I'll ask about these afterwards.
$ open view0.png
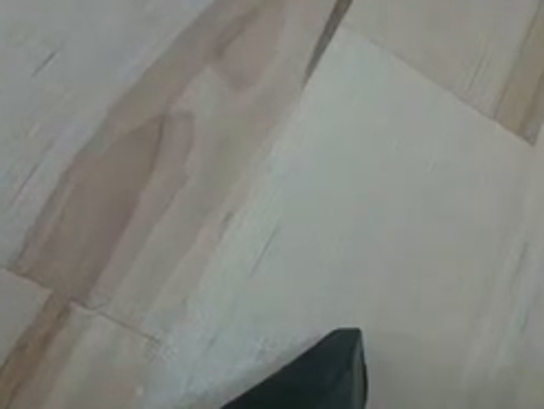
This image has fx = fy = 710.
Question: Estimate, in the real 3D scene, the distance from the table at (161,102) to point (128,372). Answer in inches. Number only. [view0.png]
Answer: 1.6

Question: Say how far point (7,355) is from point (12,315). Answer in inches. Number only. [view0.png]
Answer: 0.2

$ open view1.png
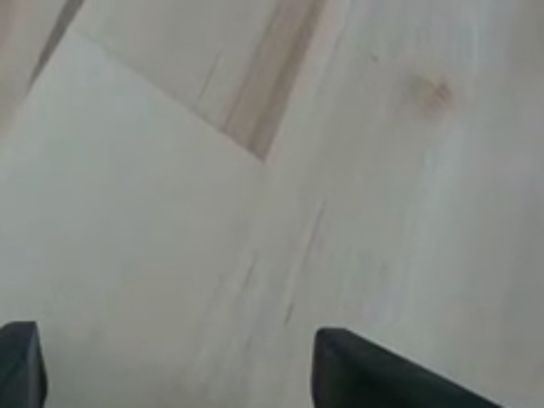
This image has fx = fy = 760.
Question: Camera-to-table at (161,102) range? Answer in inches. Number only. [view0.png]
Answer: 4.6

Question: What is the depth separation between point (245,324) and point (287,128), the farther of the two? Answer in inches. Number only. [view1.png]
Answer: 0.8

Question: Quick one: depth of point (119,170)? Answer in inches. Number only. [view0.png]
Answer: 4.4

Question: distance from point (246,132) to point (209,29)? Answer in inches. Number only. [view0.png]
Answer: 0.7

